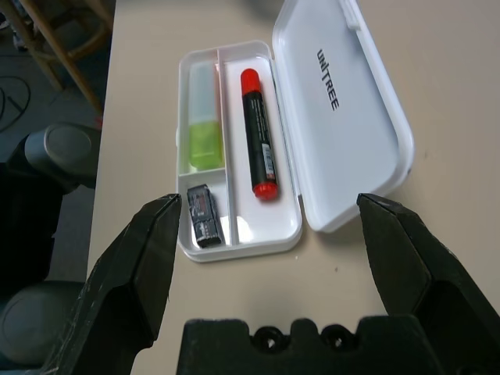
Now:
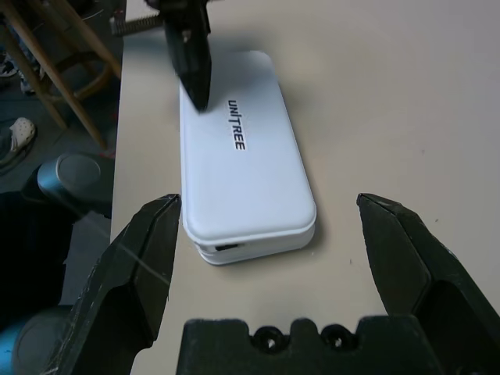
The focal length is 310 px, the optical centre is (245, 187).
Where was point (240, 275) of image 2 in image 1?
[223, 274]
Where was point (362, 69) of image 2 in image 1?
hidden
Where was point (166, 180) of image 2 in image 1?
[153, 166]
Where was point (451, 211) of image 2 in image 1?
[446, 221]
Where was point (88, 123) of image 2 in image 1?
[84, 86]
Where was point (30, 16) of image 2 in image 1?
out of view
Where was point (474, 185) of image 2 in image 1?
[473, 195]
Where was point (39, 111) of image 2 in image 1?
[33, 69]
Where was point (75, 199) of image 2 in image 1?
[64, 173]
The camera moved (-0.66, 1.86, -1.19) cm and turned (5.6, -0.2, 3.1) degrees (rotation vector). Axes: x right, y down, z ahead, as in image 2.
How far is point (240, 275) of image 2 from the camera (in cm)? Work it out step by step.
Same point in image 1: (223, 274)
Lens distortion: small
Corrected for the turn = (223, 274) rotated by (-5.6, 0.2, -3.1) degrees = (229, 309)
Parallax in y = 309 − 275 = 34 px
Pixels from centre = 309 − 187 = 122 px
Depth = (focal length × move down − pixels from centre × move ahead) ÷ parallax = (310 × 1.86 − 122 × (-1.19)) ÷ 34 = (576.6 − (-145.18)) ÷ 34 = 721.78 ÷ 34 = 21.2 cm
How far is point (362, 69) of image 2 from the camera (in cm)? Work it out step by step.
Same point in image 1: hidden, so can't triangulate
Estimated depth ≈ 29.9 cm
